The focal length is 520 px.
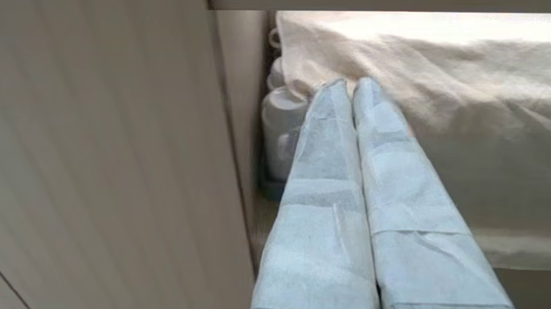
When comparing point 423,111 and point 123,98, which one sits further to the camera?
point 423,111

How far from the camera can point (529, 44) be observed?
2.333 feet

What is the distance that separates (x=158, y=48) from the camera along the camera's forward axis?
506mm

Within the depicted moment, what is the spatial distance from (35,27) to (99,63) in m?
0.07

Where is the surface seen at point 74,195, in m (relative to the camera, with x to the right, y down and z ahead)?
(-0.259, 0.051, 0.694)

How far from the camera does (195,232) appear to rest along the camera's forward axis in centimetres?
72.9

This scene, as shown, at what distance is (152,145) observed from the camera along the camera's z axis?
0.61 meters

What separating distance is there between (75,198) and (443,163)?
0.50 metres

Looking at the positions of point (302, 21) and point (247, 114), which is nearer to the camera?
point (247, 114)

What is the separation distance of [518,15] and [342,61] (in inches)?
10.89

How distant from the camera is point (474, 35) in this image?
72.5 centimetres

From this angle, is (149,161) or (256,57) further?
(256,57)

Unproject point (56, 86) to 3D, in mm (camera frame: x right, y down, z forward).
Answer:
(-227, -72, 554)

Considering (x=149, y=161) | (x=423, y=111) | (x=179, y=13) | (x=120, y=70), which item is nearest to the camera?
(x=179, y=13)

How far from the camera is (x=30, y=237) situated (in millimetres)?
783

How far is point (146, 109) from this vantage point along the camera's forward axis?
1.863 feet

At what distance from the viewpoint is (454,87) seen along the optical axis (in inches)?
27.89

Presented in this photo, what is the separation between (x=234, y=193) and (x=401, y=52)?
0.31 metres

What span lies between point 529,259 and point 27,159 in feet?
2.23

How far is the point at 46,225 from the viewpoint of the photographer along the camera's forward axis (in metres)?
0.75

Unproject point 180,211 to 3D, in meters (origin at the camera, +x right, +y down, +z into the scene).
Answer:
(-0.124, 0.074, 0.698)

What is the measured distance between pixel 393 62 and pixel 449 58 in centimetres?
8.0

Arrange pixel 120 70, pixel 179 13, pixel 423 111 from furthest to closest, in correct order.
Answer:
pixel 423 111 → pixel 120 70 → pixel 179 13
